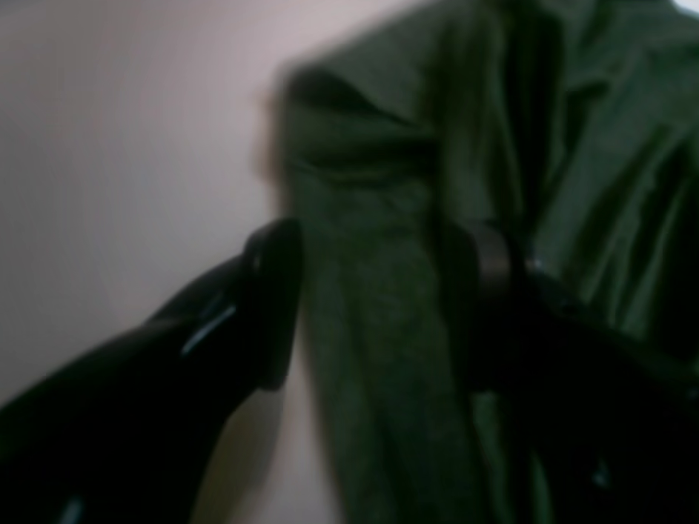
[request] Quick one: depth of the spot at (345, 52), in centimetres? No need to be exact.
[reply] 18 centimetres
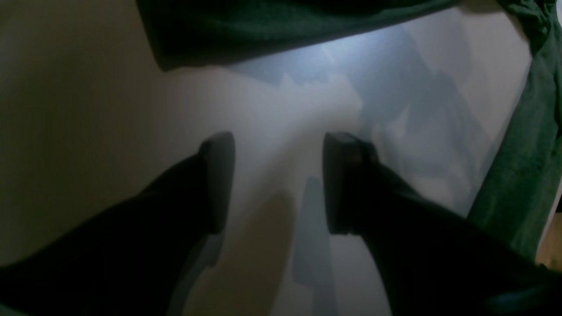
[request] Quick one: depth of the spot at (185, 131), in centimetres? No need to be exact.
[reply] 11 centimetres
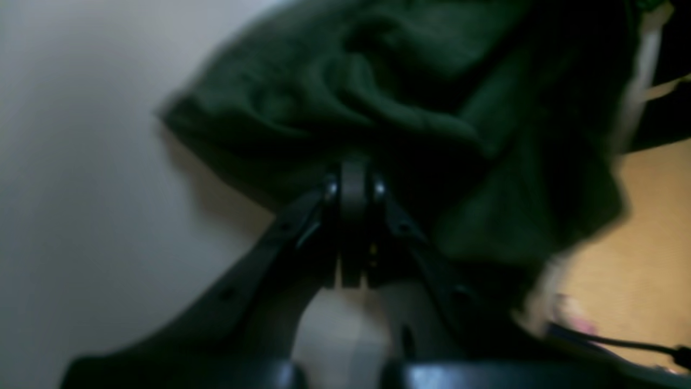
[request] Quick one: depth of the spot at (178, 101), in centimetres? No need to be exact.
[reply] 16 centimetres
